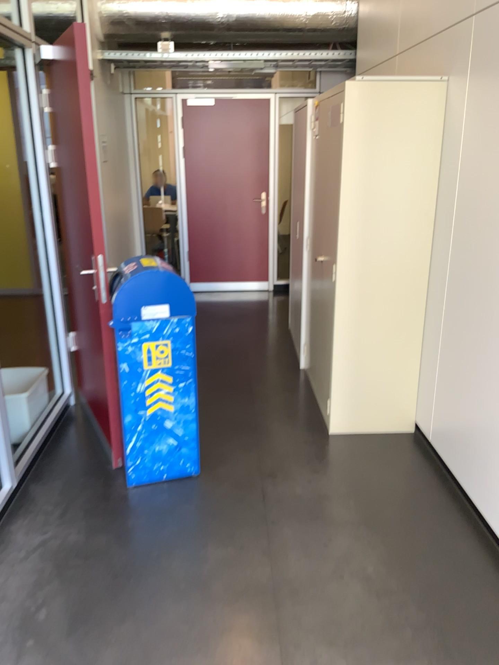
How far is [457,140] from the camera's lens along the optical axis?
252 cm

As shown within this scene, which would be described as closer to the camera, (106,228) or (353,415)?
(106,228)

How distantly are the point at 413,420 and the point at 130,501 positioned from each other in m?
1.66

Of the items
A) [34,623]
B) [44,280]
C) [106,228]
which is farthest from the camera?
[44,280]

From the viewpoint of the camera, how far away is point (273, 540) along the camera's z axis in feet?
7.81

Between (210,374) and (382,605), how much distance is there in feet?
7.78

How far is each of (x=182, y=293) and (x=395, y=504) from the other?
1.40 metres

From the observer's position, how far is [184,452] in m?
2.78

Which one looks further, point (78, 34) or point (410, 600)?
point (78, 34)

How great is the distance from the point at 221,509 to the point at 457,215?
1.75 meters

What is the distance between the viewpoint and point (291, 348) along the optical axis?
470 cm

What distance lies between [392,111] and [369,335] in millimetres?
1153

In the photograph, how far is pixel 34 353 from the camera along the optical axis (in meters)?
3.38

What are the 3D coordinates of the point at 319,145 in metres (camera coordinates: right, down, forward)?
(0.36, -0.90, 2.81)

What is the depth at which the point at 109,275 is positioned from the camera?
2641 millimetres

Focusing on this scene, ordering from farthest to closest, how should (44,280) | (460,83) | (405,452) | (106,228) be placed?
(44,280)
(405,452)
(106,228)
(460,83)

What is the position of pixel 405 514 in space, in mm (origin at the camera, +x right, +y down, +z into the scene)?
(720, 867, 2555)

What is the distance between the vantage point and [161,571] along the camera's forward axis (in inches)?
86.7

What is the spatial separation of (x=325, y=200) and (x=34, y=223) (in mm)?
1632

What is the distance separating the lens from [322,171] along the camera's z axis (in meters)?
2.83

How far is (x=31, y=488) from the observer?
9.00ft

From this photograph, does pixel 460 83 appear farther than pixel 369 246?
No

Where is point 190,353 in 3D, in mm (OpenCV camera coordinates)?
(-277, 133, 2629)
